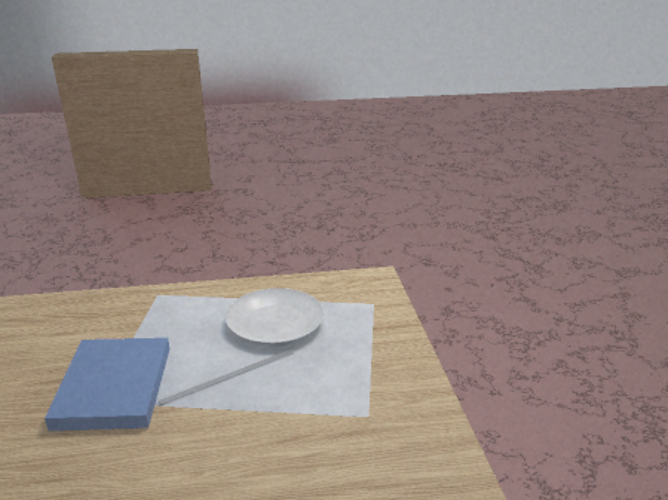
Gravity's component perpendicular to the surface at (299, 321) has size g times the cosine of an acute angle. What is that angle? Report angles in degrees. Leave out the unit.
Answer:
2
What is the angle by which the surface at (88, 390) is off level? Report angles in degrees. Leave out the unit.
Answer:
0
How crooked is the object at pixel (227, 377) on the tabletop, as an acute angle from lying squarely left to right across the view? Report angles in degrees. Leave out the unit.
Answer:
34
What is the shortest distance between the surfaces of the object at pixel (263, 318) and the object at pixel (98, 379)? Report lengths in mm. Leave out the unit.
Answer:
113
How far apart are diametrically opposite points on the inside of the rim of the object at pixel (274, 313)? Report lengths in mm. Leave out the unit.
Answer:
190
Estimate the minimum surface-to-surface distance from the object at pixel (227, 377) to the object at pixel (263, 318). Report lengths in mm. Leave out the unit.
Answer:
15
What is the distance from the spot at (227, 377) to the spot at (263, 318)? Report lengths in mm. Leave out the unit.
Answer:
195
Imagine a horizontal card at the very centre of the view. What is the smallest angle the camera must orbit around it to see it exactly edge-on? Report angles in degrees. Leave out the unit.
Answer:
28
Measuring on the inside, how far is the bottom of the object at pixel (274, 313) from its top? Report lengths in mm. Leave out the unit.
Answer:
20
